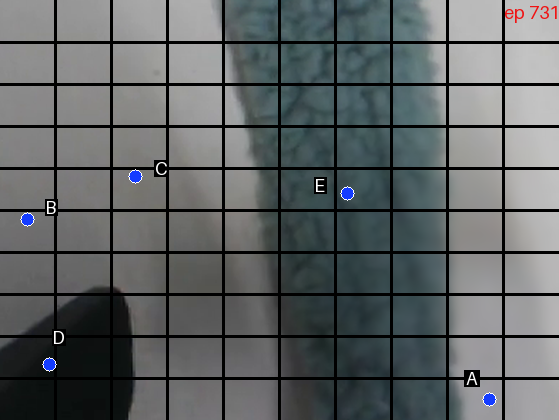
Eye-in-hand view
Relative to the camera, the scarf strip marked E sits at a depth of 4.7 inches.
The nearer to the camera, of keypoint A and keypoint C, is keypoint C.
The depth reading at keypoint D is 3.7 inches.
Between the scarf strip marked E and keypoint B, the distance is 2.2 inches.
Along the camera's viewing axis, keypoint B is 5.0 inches out.
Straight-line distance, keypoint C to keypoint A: 3.5 inches.
